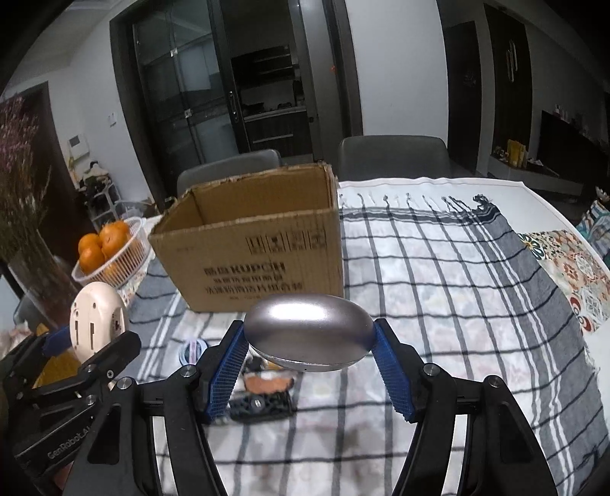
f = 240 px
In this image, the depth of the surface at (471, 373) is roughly 20 centimetres.
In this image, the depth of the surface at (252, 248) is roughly 24 centimetres.
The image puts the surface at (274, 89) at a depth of 276 centimetres.
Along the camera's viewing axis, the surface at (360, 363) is 25 centimetres out.
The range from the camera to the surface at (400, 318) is 28 centimetres.
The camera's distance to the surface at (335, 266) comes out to 25 centimetres.
